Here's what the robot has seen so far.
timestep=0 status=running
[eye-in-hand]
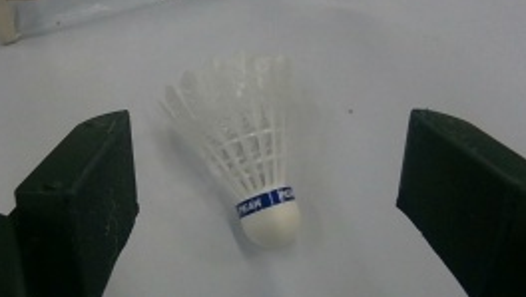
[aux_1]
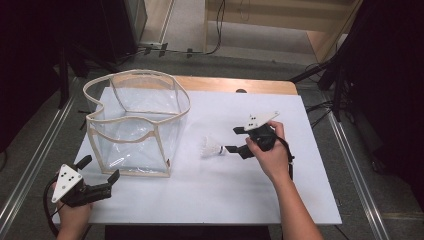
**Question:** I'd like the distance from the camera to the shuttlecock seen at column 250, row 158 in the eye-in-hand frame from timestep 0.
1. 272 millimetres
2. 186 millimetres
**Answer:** 2

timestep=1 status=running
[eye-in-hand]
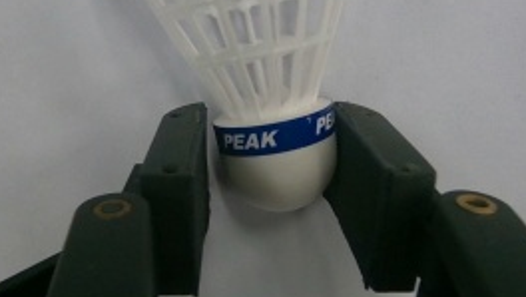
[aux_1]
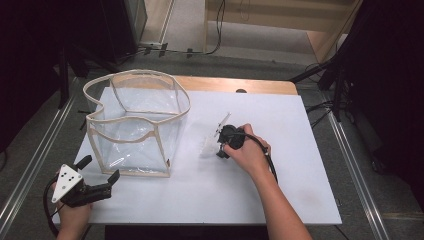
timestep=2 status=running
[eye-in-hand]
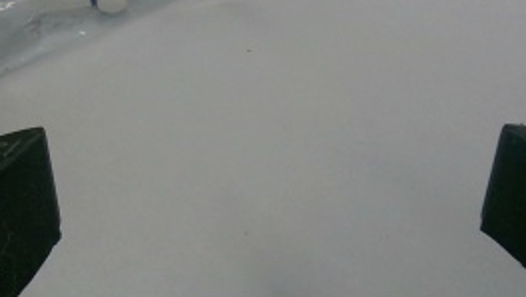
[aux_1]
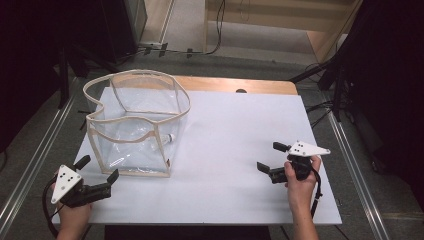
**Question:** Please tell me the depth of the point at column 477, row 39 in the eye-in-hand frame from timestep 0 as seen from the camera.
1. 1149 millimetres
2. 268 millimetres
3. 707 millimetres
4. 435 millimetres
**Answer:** 2

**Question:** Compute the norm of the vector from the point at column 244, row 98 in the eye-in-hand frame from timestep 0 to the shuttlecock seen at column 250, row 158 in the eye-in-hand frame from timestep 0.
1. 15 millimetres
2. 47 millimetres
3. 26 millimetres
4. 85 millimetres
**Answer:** 3

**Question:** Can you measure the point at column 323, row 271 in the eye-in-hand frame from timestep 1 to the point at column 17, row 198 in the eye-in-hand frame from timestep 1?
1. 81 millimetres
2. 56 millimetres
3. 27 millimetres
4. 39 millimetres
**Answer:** 1

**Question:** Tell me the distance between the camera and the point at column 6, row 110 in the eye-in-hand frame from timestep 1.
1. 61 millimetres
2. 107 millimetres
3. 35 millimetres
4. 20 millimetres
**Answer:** 2

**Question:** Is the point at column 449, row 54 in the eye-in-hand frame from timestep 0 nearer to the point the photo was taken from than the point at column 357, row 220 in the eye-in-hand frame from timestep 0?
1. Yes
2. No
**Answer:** 2

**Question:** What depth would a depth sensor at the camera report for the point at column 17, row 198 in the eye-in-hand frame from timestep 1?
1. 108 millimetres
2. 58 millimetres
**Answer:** 1

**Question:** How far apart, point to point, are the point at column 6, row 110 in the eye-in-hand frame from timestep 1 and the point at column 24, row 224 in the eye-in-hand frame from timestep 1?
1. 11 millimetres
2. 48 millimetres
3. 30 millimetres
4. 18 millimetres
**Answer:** 3

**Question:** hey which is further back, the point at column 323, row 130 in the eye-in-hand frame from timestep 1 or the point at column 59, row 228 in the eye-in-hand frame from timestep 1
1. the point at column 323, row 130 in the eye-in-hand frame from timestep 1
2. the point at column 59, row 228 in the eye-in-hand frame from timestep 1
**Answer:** 2

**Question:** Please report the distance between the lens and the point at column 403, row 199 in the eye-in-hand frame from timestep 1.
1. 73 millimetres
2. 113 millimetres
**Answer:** 1

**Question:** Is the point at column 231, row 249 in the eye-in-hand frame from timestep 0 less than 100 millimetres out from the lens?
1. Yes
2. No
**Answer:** 2

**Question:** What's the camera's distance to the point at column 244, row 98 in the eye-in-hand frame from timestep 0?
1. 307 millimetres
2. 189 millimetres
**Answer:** 2

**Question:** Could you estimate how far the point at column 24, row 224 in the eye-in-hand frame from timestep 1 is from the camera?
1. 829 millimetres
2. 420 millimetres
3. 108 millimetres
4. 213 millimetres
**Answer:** 3

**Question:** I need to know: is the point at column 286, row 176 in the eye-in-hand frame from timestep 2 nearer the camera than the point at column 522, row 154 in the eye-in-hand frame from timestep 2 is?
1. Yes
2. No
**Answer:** 2

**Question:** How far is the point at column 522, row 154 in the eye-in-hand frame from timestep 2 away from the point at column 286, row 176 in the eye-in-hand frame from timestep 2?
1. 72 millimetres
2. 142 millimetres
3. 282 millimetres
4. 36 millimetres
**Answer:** 2

